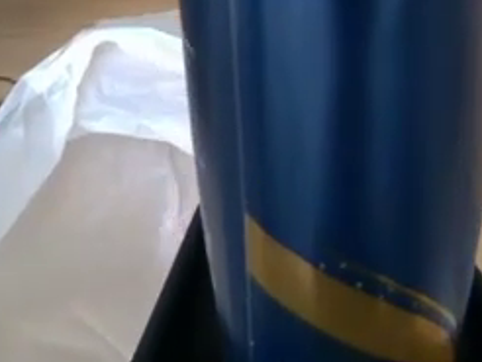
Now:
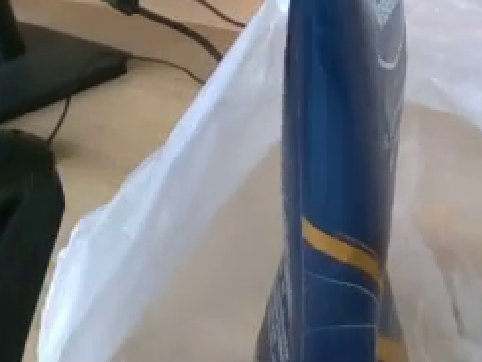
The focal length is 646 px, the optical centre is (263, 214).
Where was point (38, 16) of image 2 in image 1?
out of view
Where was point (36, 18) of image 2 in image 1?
out of view
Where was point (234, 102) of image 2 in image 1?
out of view
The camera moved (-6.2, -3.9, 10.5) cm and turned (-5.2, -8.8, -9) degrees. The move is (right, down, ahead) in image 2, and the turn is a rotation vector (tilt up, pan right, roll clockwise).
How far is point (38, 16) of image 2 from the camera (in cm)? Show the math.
Same point in image 1: out of view, so can't triangulate
Depth by eye ≈ 67.3 cm
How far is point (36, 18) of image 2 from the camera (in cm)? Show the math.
Same point in image 1: out of view, so can't triangulate
Depth by eye ≈ 66.8 cm
